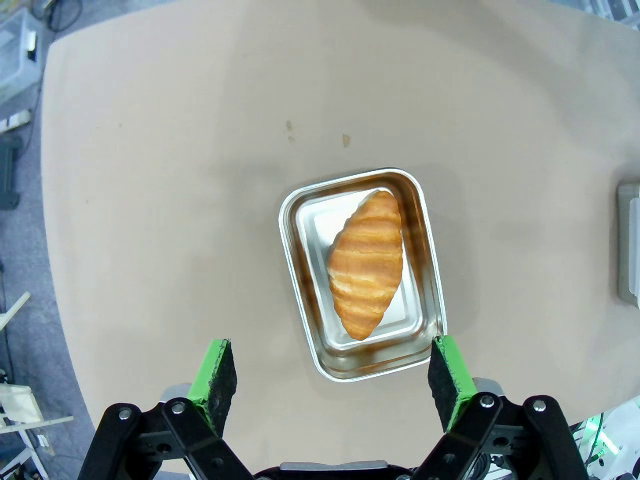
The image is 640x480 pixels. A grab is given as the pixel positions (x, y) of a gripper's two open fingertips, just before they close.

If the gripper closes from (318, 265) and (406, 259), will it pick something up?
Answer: Yes

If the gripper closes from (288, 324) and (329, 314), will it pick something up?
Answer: Yes

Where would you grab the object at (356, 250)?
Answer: [[320, 293], [408, 271]]

